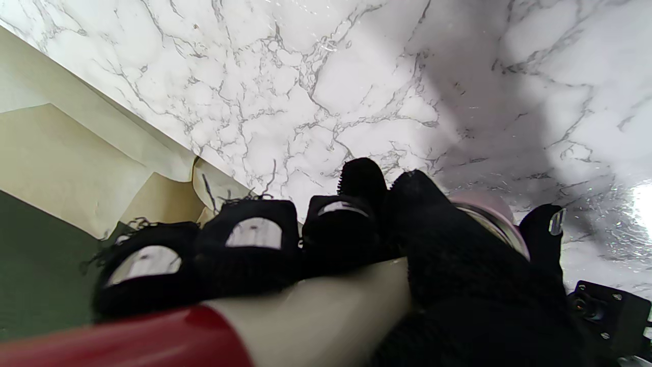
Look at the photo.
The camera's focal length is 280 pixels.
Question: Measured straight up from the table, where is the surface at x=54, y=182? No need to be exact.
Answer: It's 114 millimeters up.

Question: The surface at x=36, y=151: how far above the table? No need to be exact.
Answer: It's 87 millimeters up.

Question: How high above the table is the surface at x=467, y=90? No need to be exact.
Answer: It's 0 millimeters up.

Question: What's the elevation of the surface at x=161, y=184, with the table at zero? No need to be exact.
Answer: Its height is 25 millimeters.

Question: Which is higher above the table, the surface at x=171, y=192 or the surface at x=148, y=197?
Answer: The surface at x=148, y=197 is higher.

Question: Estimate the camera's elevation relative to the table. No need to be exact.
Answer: The camera is at 226 millimeters.

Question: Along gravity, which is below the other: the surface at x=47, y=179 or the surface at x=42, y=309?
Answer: It's the surface at x=47, y=179.

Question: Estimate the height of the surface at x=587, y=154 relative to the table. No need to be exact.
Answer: It's 0 millimeters up.

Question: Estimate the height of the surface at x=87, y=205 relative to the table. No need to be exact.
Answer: It's 122 millimeters up.

